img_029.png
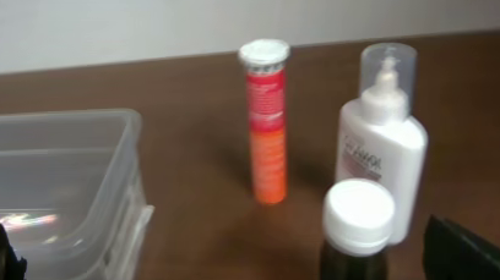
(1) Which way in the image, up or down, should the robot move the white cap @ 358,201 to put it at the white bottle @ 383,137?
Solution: up
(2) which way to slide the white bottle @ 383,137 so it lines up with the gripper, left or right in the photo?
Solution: left
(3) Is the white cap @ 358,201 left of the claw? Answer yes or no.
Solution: no
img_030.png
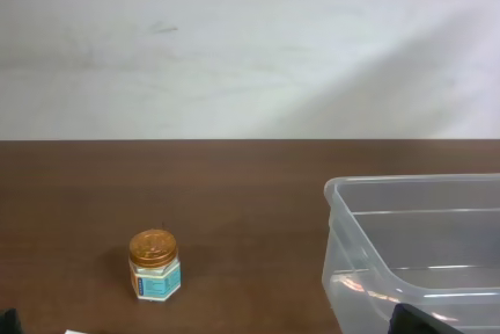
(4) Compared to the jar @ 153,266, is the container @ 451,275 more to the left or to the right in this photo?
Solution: right
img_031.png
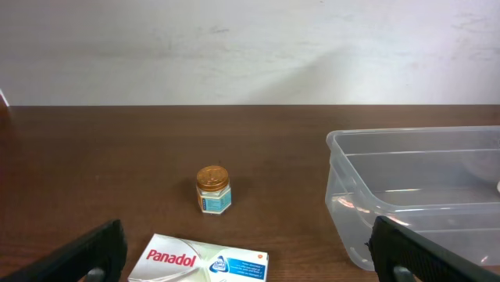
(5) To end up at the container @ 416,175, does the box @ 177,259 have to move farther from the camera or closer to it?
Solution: farther
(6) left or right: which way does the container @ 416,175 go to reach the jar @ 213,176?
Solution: left
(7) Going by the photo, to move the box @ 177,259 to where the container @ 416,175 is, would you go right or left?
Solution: right
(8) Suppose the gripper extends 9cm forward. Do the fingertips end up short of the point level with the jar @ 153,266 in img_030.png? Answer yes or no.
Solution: yes
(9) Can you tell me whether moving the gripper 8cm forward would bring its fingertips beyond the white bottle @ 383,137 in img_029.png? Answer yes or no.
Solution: no
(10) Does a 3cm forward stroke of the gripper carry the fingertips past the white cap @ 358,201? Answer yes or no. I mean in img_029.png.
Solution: no
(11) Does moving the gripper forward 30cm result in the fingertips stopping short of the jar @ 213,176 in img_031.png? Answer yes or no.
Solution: no
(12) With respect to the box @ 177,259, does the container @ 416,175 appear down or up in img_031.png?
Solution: up
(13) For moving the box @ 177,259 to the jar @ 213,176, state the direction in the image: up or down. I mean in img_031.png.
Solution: up
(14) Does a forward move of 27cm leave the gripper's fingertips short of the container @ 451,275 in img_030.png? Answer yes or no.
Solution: no
